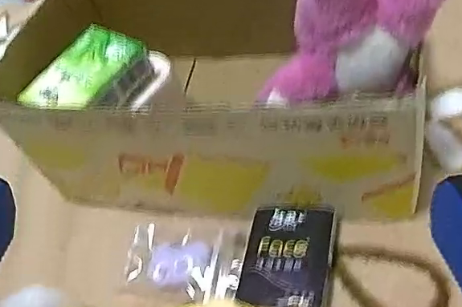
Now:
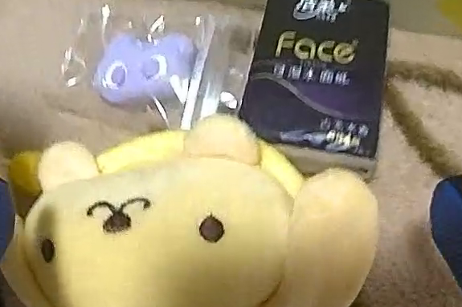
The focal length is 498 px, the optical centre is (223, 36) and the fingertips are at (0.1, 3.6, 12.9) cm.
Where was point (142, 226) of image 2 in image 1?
out of view
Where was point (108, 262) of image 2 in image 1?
out of view
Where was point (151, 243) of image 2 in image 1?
out of view
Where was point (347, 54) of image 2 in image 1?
[302, 248]
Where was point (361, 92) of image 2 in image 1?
[310, 272]
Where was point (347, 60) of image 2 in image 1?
[302, 252]
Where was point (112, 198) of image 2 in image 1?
out of view
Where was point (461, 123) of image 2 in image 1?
[390, 281]
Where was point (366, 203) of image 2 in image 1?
out of view
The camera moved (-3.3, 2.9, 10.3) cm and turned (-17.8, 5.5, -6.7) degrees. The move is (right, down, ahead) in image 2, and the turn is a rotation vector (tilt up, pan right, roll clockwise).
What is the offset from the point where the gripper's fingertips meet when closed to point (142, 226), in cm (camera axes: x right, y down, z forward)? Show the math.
Same point in image 1: out of view, so can't triangulate
Estimated depth: about 11.7 cm
Right of the camera: about -2.0 cm
Down from the camera: about 4.8 cm
Offset = (right, down, depth) - fingertips = (-2.0, 4.8, 11.7) - (0.1, 3.6, 12.9) = (-2.1, 1.2, -1.2) cm
Would closing now pinch that exact spot? maybe
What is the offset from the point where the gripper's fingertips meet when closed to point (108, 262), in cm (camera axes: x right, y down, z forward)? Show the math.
Same point in image 1: out of view, so can't triangulate
Estimated depth: about 11.4 cm
Right of the camera: about -2.9 cm
Down from the camera: about 5.7 cm
Offset = (right, down, depth) - fingertips = (-2.9, 5.7, 11.4) - (0.1, 3.6, 12.9) = (-3.0, 2.1, -1.5) cm
Would closing now pinch that exact spot? maybe
